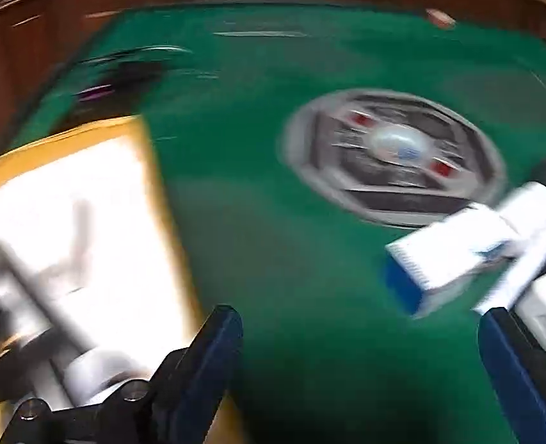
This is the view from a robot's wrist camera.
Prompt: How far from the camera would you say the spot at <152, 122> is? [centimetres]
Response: Approximately 35.1 cm.

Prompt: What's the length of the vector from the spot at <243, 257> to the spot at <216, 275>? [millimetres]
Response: About 21 mm, straight-line.

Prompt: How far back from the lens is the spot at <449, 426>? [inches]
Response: I'd say 6.5 in.

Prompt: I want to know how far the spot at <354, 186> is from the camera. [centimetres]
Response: About 28.5 cm.

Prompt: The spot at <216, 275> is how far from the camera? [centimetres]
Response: 23.5 cm or so.

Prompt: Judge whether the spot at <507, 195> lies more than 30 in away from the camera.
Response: No

